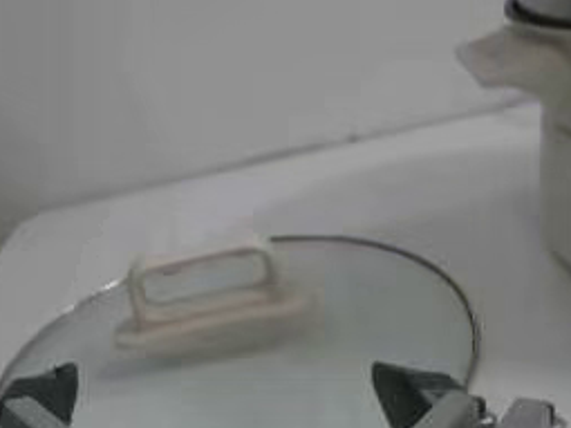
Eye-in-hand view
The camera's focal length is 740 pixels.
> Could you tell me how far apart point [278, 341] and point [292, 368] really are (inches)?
Approximately 1.1 inches.
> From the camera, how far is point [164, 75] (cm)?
Estimated at 72.5 centimetres.
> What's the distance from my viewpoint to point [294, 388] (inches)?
Somewhere near 15.3 inches.
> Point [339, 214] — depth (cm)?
59.4 centimetres or so.
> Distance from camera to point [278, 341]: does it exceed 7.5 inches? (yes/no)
Yes
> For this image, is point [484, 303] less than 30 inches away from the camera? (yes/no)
Yes
